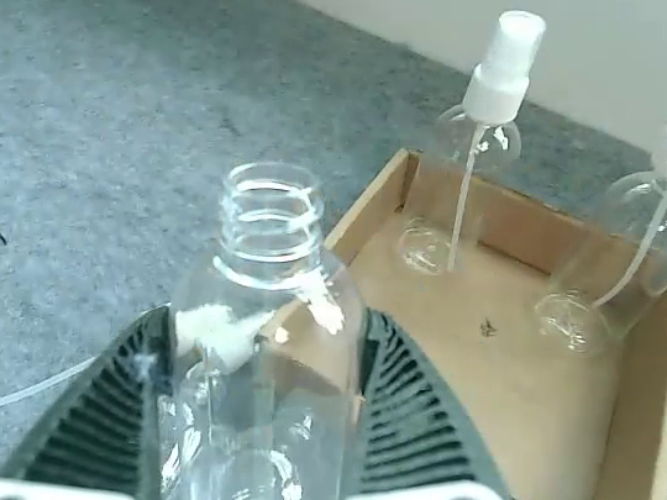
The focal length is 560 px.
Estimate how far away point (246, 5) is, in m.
0.510
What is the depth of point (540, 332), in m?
0.284
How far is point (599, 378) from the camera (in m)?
0.268
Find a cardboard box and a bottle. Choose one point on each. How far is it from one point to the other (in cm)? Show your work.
Cardboard box: pixel (572, 425), depth ≈ 25.0 cm
Bottle: pixel (476, 138), depth ≈ 24.3 cm
Difference in the image plane ≈ 13.5 cm
Depth difference = 25.0 − 24.3 = 0.7 cm
Total distance = √(difference in the image plane² + depth difference²) = √(13.5² + 0.7²) = 13.5 cm
